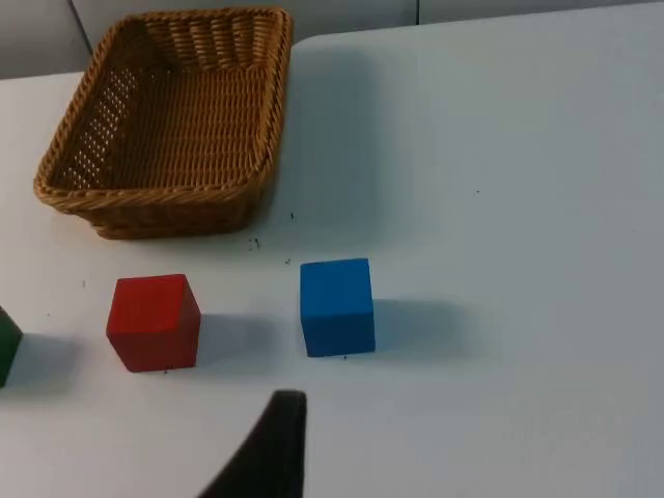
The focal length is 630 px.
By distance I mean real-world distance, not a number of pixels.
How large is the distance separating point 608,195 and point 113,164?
1.491ft

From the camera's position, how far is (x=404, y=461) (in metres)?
0.41

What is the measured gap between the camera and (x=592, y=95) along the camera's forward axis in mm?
637

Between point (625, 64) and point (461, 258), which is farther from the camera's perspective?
point (625, 64)

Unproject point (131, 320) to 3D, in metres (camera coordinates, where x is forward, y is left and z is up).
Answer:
(0.438, 0.138, -0.036)

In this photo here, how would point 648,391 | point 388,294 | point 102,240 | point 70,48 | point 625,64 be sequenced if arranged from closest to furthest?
1. point 648,391
2. point 388,294
3. point 102,240
4. point 625,64
5. point 70,48

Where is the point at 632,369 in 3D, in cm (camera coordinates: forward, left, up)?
(44.0, -20.7, -7.1)

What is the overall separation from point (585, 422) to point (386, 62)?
45.0 cm

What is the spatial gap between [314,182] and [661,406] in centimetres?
33.5

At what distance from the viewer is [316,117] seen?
0.65 meters

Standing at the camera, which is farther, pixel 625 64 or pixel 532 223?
pixel 625 64

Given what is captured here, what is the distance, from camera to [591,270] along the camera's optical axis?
49.7 centimetres

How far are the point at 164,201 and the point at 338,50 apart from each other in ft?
1.12

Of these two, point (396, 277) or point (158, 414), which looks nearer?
point (158, 414)

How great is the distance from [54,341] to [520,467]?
0.35 meters

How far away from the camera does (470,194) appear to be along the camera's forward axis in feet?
1.84

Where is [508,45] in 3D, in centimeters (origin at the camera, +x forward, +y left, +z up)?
(70.8, -19.7, 24.7)

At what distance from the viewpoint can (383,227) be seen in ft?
1.79

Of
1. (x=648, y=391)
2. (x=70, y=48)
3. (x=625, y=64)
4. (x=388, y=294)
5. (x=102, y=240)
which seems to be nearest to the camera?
(x=648, y=391)

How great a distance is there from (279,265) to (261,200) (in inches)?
3.18

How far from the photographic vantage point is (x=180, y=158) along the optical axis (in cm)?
62.3

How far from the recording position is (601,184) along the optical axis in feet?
1.83

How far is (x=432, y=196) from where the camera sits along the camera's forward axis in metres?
0.56
